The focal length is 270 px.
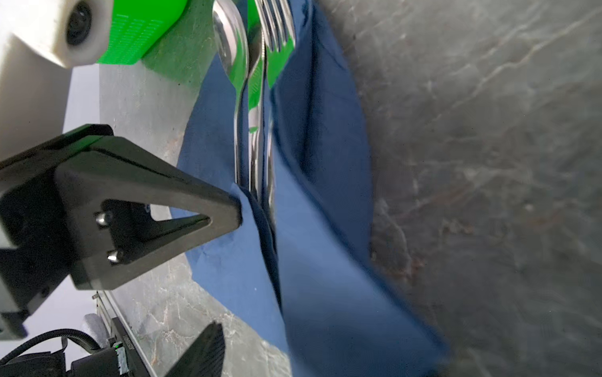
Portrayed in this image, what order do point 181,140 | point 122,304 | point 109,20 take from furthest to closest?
point 122,304 → point 181,140 → point 109,20

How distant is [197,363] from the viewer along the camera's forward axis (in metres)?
0.08

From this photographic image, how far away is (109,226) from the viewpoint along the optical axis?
0.14 metres

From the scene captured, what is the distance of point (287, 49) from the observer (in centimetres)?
13.1

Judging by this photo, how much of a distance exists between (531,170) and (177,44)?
0.27m

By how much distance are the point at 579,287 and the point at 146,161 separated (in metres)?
0.18

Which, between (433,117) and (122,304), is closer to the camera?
(433,117)

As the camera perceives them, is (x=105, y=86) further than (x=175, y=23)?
Yes

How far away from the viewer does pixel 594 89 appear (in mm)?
62

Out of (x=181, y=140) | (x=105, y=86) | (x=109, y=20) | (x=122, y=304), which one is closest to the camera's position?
(x=109, y=20)

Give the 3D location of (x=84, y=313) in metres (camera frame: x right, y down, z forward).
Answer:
(-0.510, 0.276, 0.638)

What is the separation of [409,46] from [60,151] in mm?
166

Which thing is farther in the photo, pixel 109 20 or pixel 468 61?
pixel 109 20

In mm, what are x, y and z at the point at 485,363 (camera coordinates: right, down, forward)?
(53, 47, 77)

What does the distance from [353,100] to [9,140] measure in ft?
0.47

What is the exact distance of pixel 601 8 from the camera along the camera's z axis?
0.198ft

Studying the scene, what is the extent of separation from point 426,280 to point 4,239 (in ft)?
0.51

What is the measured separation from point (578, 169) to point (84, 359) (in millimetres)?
507

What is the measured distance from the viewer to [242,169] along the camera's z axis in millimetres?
164

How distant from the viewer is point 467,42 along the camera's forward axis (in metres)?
0.08

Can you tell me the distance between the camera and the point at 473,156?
79 millimetres

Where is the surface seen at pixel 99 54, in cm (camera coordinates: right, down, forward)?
(-9.5, -5.9, 12.6)

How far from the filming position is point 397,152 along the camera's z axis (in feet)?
0.31
